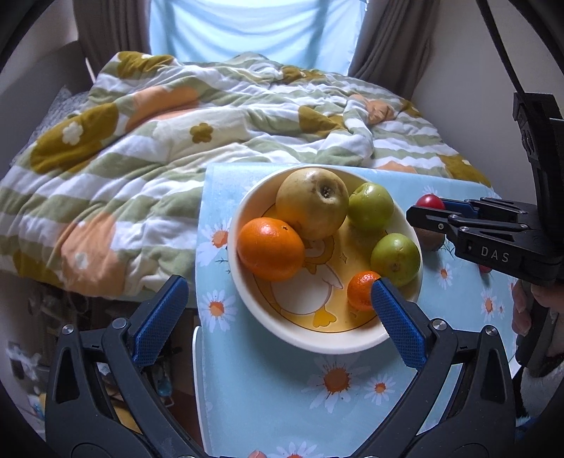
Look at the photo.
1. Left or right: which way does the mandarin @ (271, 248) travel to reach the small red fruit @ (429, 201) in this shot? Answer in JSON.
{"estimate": "right"}
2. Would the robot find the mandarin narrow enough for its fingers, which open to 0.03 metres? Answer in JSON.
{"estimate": false}
